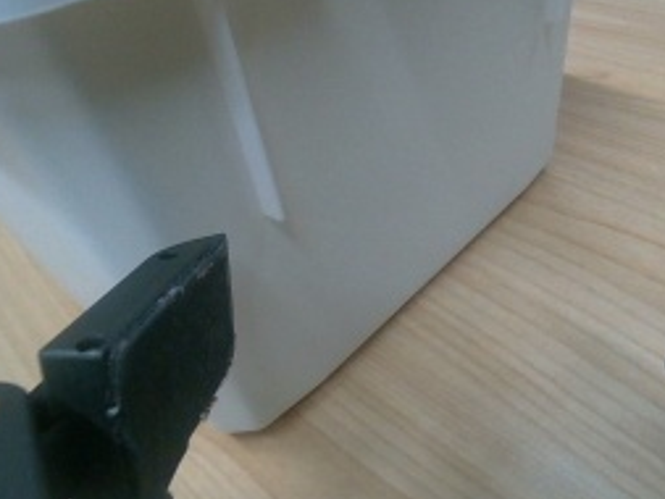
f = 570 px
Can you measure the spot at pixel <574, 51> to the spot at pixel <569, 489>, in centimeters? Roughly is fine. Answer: 23cm
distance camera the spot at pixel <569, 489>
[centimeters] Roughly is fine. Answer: 13cm
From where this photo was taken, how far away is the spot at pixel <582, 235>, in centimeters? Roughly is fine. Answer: 19cm
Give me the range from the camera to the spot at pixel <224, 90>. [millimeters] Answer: 95mm
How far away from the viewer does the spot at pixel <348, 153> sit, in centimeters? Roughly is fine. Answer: 12cm
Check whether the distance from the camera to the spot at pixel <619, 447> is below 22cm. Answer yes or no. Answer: Yes
